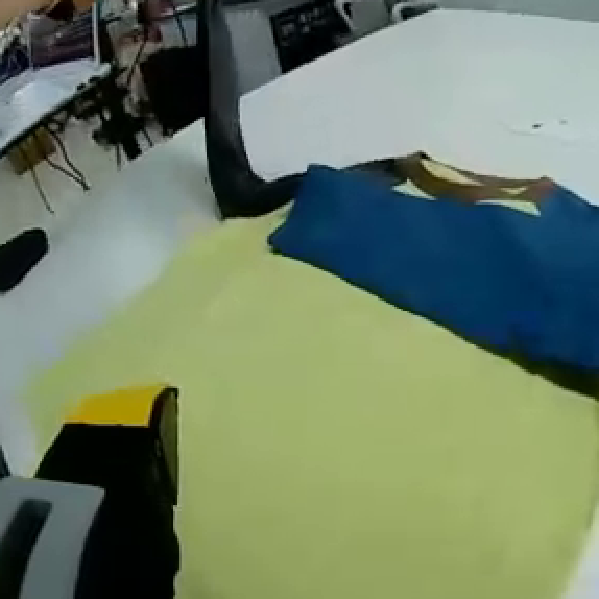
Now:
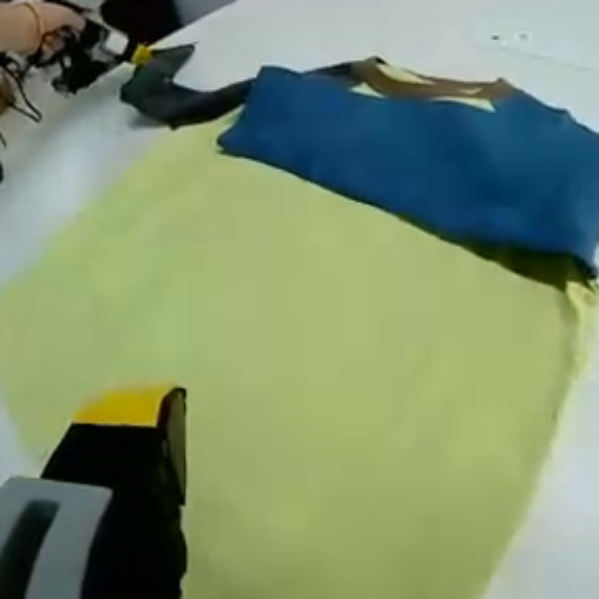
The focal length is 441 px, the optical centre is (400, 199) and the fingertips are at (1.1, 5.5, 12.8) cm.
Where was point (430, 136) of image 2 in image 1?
[476, 242]
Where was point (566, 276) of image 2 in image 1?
out of view
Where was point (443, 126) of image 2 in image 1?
[488, 231]
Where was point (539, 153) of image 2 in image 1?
[582, 259]
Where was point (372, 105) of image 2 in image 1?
[418, 207]
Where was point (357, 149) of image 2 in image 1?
[405, 254]
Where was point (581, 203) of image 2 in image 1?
out of view
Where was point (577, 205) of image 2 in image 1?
out of view
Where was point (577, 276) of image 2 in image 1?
out of view
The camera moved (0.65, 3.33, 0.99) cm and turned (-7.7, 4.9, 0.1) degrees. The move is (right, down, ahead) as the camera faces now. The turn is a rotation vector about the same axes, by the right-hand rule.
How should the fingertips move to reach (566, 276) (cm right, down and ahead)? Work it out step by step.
Same point in image 1: out of view, so can't triangulate
Depth: about 21.9 cm
Right of the camera: about 8.8 cm
Down from the camera: about 4.1 cm
From the fingertips = (right, down, depth) - fingertips = (8.8, 4.1, 21.9) - (1.1, 5.5, 12.8) = (7.7, -1.4, 9.1) cm
Between the fingers? no
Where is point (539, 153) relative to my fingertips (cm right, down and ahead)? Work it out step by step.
Same point in image 1: (582, 259)
Lens distortion: too large to triangulate
Depth: about 29.6 cm
Right of the camera: about 9.7 cm
Down from the camera: about -3.2 cm
From the fingertips = (right, down, depth) - fingertips = (9.7, -3.2, 29.6) - (1.1, 5.5, 12.8) = (8.6, -8.7, 16.8) cm
Between the fingers? no
